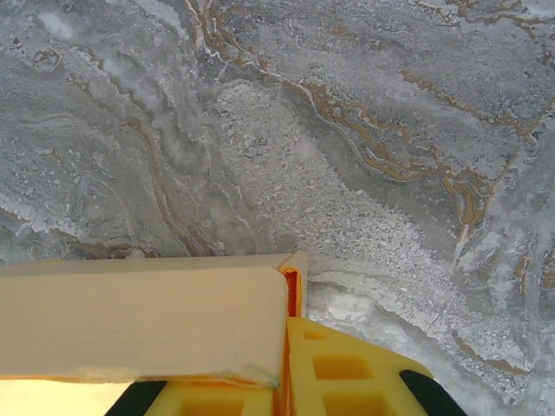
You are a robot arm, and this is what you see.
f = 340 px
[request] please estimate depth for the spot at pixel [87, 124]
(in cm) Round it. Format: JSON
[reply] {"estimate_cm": 23}
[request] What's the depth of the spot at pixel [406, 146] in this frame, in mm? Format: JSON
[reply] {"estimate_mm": 188}
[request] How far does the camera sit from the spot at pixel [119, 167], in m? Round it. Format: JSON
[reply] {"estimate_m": 0.22}
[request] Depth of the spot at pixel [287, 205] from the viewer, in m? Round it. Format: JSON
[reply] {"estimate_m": 0.20}
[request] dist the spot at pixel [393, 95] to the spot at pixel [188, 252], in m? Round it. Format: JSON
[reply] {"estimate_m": 0.15}
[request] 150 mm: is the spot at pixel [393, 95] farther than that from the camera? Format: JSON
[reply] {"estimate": true}
